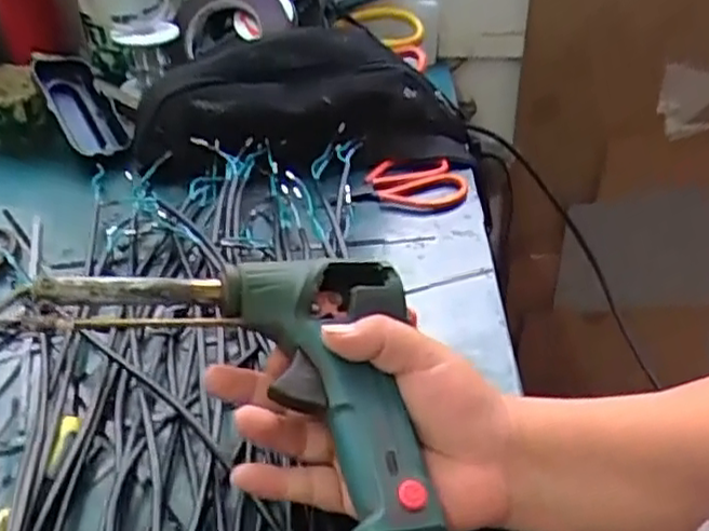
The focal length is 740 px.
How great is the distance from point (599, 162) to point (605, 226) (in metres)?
0.076

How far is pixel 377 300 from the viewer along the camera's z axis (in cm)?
36.6

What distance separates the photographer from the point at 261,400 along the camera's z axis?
35.8cm

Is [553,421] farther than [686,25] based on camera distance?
No

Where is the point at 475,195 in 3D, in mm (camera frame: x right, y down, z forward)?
(93, -54, 574)

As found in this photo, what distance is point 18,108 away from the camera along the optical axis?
622 millimetres

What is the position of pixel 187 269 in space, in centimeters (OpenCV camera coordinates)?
(-11.3, 0.3, 50.4)

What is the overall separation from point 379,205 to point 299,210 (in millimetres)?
77

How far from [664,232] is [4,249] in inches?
27.98

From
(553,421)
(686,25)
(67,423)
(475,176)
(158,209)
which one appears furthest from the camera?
(686,25)

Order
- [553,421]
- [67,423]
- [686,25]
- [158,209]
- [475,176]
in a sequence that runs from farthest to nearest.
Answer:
1. [686,25]
2. [475,176]
3. [158,209]
4. [67,423]
5. [553,421]

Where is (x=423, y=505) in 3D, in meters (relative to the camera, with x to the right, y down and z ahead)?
(0.029, 0.101, 0.313)

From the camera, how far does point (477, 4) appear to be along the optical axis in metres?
0.602

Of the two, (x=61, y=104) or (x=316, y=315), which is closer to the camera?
(x=316, y=315)

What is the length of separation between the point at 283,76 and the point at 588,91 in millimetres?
373

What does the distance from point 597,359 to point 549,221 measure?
201 mm

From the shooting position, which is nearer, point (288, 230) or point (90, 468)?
point (90, 468)

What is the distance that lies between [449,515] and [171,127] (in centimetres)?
40.1

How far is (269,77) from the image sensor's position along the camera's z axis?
56.9cm

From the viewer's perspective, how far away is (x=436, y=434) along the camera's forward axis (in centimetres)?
34.0

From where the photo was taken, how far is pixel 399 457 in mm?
326

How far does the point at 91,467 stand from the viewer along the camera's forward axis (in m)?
0.385

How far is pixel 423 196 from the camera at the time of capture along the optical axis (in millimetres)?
576
